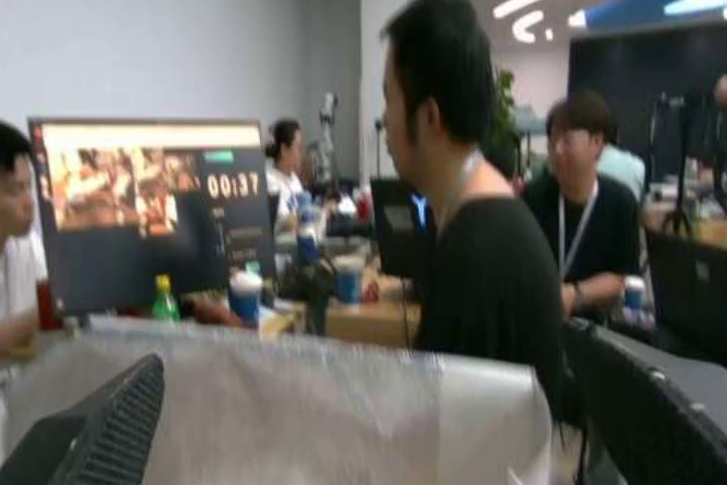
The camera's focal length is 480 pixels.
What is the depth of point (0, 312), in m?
1.479
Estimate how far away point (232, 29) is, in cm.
411.7
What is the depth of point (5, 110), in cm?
241.7
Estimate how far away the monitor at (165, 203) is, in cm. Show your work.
Physical span ≈ 58.2 cm
Endpoints: (40, 218), (266, 192)
Span in pixels = sqrt((266 - 40)^2 + (218 - 192)^2) = 227 px
Distance from the camera = focal length * physical span / span in pixels = 480 * 58.2 / 227 = 123.1 cm
